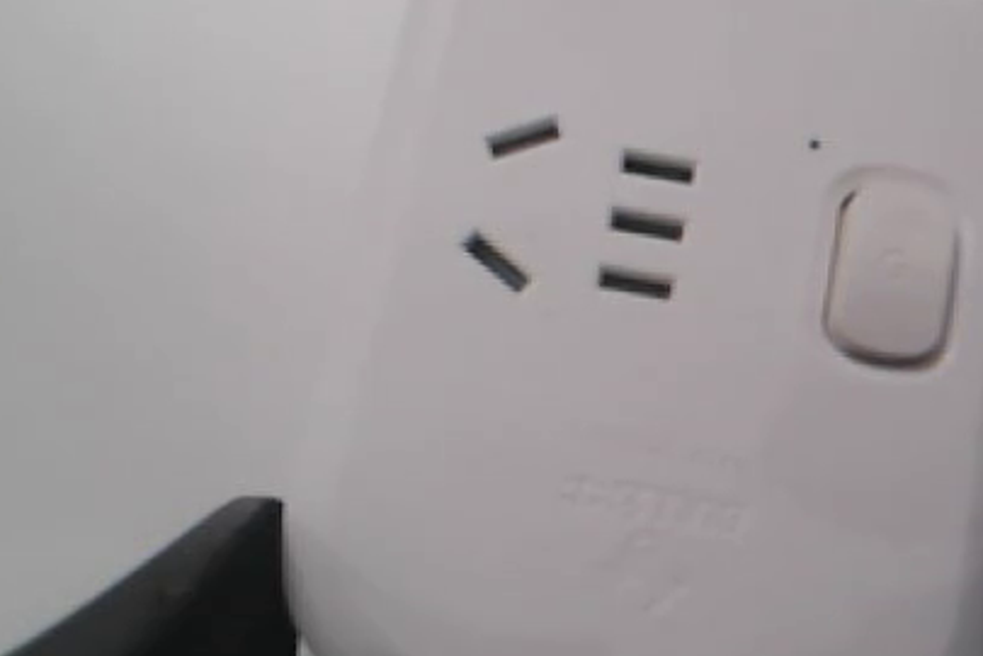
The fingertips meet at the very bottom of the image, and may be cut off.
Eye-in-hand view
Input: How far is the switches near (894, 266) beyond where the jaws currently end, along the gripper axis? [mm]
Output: 10 millimetres
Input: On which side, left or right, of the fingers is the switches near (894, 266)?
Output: Right
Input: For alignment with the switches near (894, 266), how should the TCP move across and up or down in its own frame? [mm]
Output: 24 millimetres to the right; 35 millimetres up
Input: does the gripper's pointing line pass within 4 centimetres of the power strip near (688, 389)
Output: Yes
